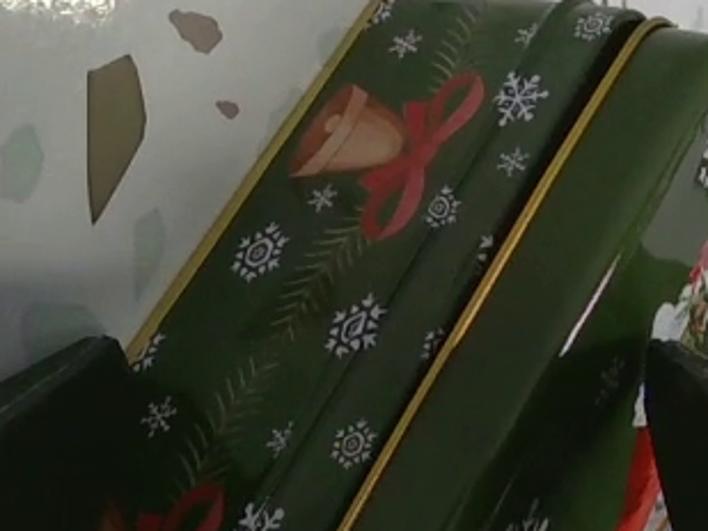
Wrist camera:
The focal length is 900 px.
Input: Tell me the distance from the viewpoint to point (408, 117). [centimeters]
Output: 15.4 cm
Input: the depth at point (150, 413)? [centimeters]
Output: 15.0 cm
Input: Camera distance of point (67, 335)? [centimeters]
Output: 15.2 cm
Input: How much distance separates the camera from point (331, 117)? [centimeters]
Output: 16.7 cm
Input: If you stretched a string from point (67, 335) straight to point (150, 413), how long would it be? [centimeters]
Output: 1.9 cm
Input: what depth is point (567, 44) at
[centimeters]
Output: 14.4 cm
